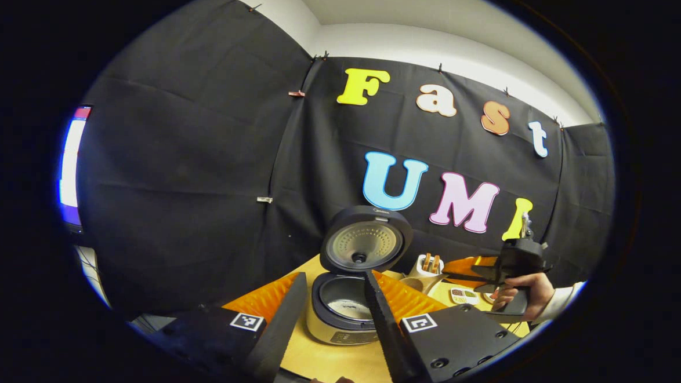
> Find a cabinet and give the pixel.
I can't tell, because I don't see any cabinet.
